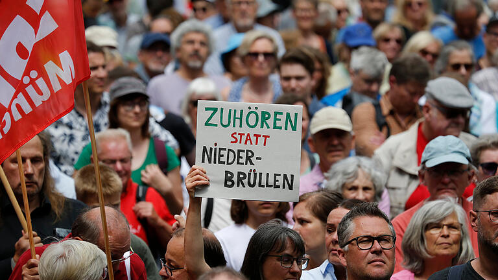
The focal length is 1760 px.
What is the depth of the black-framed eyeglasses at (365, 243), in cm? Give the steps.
Edges: (342, 245), (395, 244)
Actual size ≈ 31.4 cm
Size in the image = √((395 - 342)² + (245 - 244)²) = 53 px
Depth = focal length · actual size / size in the image = 1760 · 31.4 / 53 = 1042.7 cm
